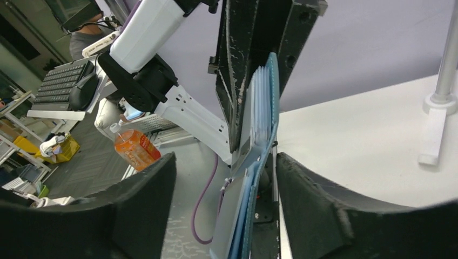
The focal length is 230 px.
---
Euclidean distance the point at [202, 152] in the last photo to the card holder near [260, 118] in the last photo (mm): 660
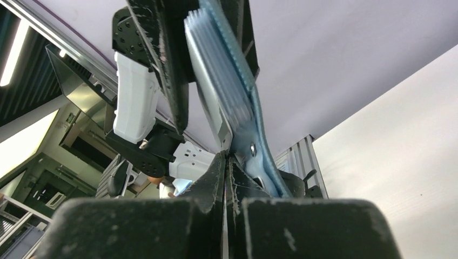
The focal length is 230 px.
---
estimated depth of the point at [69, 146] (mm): 4752
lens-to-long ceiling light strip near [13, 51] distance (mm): 2564
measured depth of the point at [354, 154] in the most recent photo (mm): 538
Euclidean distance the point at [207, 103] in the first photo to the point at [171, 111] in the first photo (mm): 402
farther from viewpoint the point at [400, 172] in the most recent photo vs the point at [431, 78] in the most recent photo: point at [431, 78] in the most recent photo
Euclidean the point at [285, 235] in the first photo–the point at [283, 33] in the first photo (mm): 433
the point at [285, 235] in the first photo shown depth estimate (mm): 484
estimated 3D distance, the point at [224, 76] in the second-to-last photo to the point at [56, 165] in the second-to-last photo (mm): 3853
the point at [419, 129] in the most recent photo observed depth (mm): 449
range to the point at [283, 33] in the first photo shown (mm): 175
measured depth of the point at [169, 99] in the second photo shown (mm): 134
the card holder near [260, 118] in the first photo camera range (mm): 142
